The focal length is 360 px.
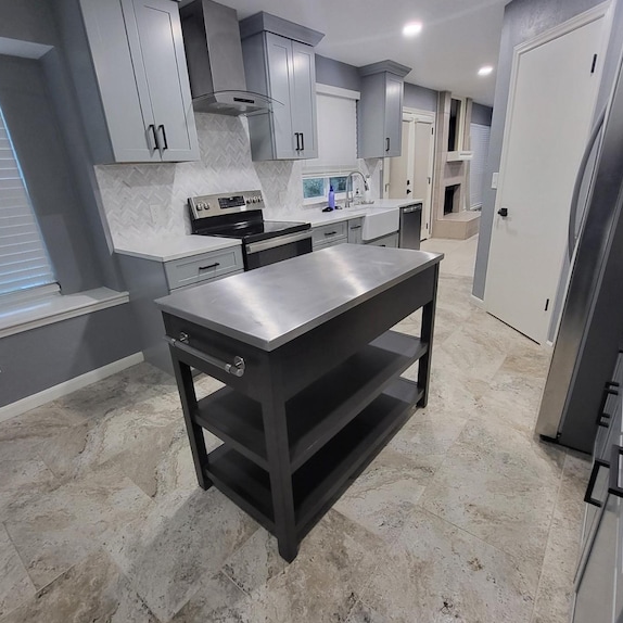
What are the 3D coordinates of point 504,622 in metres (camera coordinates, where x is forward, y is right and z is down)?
(1.10, 0.60, 0.96)

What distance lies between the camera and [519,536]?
1352 mm

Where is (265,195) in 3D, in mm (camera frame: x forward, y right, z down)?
(3588, -462, -1164)

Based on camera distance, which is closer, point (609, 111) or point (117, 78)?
point (609, 111)

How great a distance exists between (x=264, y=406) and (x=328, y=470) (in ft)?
2.04

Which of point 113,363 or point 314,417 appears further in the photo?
point 113,363

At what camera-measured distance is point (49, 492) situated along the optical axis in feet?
5.49

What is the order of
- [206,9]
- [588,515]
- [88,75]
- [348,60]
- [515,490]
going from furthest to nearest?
[348,60] → [206,9] → [88,75] → [515,490] → [588,515]

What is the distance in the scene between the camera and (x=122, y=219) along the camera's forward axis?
2570 mm

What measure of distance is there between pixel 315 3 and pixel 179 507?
11.1ft

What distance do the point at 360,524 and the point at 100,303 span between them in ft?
7.19

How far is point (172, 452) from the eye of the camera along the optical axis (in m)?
1.87

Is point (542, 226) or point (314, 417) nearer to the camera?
point (314, 417)

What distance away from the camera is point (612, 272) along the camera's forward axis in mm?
1402

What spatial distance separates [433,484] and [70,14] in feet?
10.2

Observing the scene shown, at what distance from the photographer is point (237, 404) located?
1.49 meters

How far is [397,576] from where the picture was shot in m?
1.24

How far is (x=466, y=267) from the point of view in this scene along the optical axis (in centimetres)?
485

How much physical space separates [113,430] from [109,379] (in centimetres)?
66

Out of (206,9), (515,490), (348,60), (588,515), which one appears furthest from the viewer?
(348,60)

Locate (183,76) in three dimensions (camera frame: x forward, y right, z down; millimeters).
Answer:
(2413, -861, -1589)

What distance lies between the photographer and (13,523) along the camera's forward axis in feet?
4.98

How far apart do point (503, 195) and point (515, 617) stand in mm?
2854
